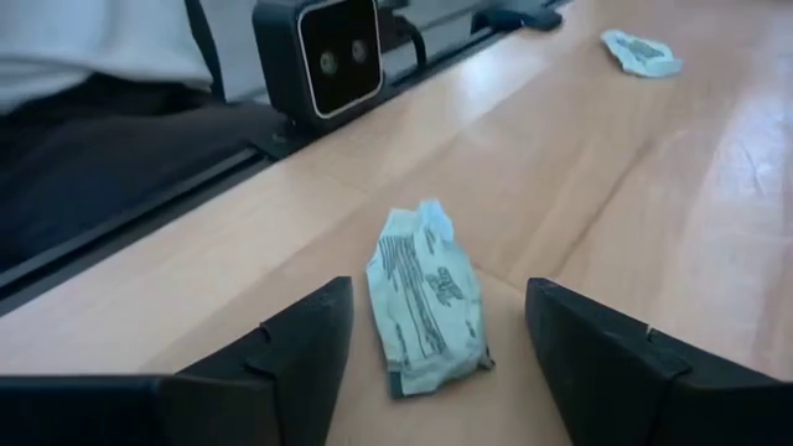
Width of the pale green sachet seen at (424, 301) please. 2.9 cm
